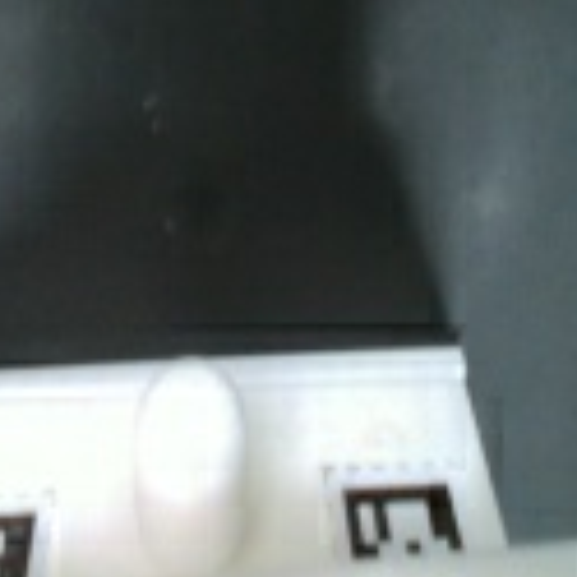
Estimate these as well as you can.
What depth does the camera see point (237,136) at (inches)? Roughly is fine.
About 5 inches
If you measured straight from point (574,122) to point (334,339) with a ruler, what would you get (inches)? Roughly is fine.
About 2 inches
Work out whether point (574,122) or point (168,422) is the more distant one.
Point (574,122)
